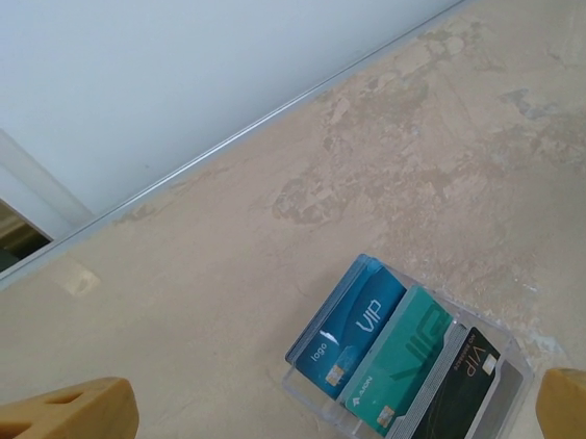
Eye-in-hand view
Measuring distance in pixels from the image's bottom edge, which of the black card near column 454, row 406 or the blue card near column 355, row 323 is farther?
the blue card
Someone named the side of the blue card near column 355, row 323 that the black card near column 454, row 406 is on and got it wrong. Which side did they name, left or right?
left
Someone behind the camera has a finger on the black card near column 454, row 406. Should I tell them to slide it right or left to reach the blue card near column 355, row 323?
left
